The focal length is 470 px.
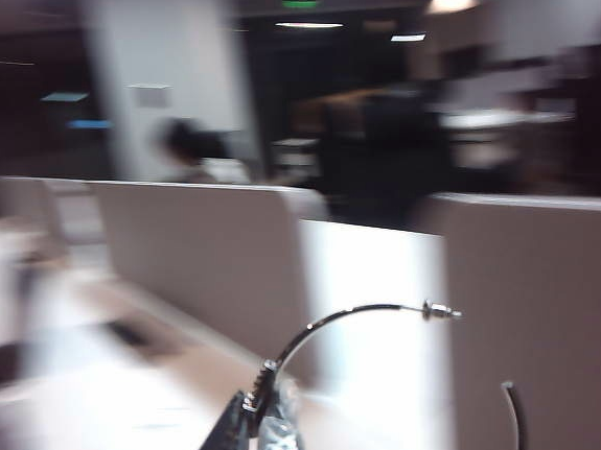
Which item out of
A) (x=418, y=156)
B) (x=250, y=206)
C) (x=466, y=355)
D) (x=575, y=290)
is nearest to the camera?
(x=575, y=290)

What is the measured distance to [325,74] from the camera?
4.145 metres

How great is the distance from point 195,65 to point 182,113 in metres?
0.406

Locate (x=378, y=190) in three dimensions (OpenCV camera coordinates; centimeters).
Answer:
(34.7, -15.3, 209.1)

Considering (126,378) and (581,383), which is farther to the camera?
(126,378)

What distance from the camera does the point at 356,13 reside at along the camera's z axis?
404.8 centimetres

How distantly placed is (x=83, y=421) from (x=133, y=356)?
0.667ft

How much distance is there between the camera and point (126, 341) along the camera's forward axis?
1088mm

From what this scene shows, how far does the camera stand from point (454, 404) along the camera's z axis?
0.484 meters

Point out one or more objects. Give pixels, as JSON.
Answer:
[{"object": "earring", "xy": [352, 310]}]

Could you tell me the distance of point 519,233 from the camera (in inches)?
14.84

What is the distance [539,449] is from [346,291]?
0.705 m

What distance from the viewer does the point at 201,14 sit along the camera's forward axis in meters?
3.816

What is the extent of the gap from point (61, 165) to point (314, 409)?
390.2 centimetres

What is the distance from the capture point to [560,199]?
364 mm

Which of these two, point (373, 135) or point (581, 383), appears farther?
point (373, 135)

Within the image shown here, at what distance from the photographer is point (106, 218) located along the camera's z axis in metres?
1.309

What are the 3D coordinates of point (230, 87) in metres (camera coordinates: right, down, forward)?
(-0.587, -1.158, 3.970)
